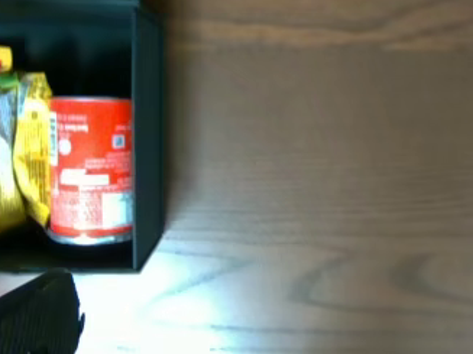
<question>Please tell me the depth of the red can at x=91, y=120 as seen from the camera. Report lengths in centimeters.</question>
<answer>Around 32.0 cm</answer>
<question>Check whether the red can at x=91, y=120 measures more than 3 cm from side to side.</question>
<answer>Yes</answer>
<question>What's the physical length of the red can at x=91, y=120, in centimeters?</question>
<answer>Around 10.1 cm</answer>
